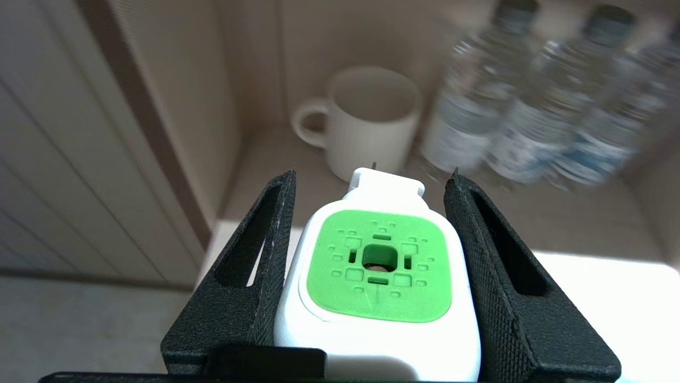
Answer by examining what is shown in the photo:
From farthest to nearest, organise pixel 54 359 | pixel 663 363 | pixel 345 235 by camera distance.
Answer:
1. pixel 54 359
2. pixel 663 363
3. pixel 345 235

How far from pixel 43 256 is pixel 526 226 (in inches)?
45.26

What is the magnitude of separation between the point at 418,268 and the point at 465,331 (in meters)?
0.018

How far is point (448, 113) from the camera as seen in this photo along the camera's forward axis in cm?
34.0

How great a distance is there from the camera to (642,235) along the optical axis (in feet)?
1.222

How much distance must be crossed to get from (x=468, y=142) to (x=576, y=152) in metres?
0.128

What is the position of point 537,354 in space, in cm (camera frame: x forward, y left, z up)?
(6.8, -3.9, -3.1)

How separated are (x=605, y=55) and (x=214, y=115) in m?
0.349

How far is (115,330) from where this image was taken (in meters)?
1.013

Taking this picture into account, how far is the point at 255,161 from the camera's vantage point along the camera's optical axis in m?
0.410

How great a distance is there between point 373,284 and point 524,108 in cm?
31.5

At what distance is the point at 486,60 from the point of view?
29.7 centimetres

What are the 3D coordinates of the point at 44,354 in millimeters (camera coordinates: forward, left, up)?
(972, 831, -447)

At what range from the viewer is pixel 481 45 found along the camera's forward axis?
11.64 inches

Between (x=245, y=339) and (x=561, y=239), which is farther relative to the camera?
(x=561, y=239)

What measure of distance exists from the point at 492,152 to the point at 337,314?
1.150 ft

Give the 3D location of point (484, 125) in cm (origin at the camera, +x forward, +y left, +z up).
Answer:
(33.5, -14.0, 6.9)

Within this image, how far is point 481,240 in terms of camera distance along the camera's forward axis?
9.5 cm

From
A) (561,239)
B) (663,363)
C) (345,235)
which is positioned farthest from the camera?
(561,239)

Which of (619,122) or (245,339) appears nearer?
(245,339)

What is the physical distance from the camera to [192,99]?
29.0 cm

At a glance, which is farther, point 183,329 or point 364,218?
point 364,218

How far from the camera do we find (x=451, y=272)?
9.0 centimetres
